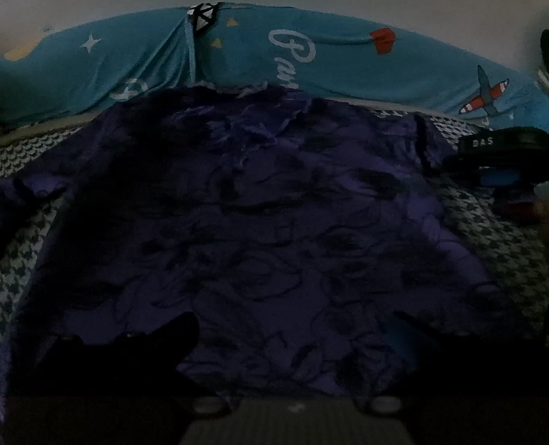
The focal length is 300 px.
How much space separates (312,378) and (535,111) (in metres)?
0.894

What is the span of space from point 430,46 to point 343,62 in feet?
0.681

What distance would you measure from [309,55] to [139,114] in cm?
29.9

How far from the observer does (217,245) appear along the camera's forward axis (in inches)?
10.40

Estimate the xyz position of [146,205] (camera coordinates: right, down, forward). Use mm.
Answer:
(-131, -19, 290)

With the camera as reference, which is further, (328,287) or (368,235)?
(368,235)

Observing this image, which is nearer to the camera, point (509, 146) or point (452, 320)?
point (509, 146)

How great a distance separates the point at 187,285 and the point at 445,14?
75.1 cm

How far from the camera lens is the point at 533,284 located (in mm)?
248

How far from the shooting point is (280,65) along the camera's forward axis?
0.465 meters

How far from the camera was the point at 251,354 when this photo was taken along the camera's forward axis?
193mm

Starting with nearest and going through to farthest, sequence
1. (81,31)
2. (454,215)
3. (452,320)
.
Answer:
1. (452,320)
2. (454,215)
3. (81,31)

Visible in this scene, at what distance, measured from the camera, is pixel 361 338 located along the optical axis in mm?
205

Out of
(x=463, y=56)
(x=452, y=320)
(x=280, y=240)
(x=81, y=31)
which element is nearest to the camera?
(x=452, y=320)

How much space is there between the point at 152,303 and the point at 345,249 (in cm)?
17.4

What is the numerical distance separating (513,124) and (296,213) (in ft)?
2.327

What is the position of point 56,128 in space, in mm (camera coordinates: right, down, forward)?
(-382, -171, 408)

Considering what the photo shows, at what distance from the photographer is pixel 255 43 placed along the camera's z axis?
1.456 ft

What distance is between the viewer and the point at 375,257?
266 mm

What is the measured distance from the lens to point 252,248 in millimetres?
265

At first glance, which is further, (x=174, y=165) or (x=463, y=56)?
(x=463, y=56)

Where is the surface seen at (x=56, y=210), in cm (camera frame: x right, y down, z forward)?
(-25.8, -2.0, 28.7)

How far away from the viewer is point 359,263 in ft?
0.852
